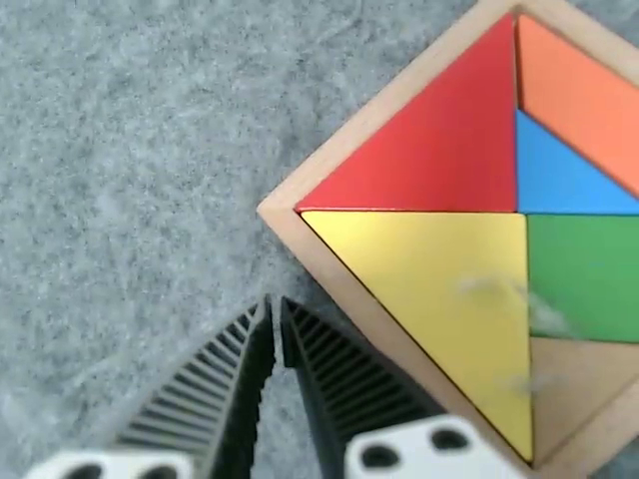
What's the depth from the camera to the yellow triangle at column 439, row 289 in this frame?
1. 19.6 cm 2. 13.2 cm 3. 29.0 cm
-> 2. 13.2 cm
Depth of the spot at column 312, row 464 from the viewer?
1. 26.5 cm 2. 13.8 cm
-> 2. 13.8 cm
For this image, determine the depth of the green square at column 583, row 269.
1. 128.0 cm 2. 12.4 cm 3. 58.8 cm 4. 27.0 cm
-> 2. 12.4 cm
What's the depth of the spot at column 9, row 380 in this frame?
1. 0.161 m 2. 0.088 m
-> 1. 0.161 m
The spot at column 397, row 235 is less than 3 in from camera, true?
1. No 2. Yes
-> 1. No
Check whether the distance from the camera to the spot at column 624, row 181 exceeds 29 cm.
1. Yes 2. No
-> 2. No
